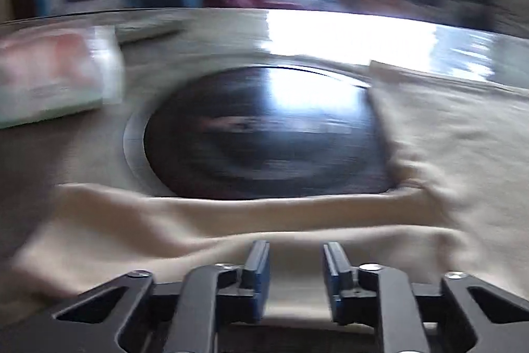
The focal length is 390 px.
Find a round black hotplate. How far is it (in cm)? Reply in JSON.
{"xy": [258, 131], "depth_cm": 30.5}
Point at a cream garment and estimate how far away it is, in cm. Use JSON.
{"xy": [516, 193], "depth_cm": 25.0}
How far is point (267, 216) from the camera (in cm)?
21.1
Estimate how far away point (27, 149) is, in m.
0.253
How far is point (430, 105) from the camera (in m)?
0.350
